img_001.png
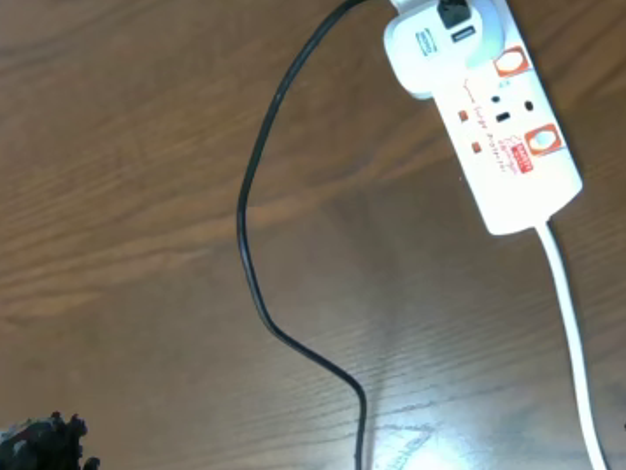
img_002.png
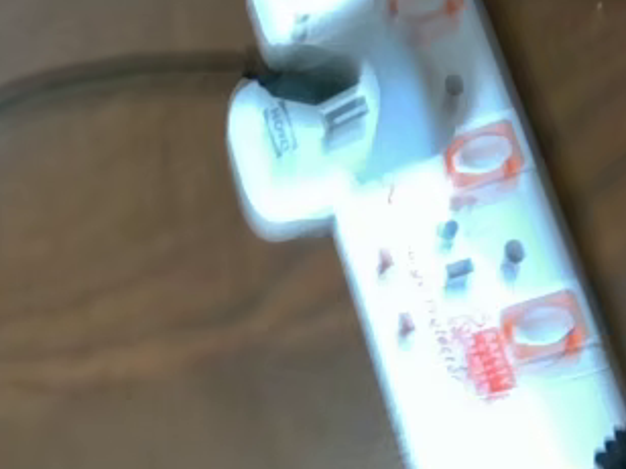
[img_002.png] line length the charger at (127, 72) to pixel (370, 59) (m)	0.166
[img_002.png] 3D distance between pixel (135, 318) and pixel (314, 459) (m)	0.112
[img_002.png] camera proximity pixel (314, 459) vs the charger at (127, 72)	pixel (314, 459)
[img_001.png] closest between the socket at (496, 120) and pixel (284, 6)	socket at (496, 120)
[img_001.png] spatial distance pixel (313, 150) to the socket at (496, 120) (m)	0.134
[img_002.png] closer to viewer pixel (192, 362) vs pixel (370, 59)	pixel (370, 59)
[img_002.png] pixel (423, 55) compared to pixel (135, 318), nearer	pixel (423, 55)
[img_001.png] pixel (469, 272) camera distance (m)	0.393
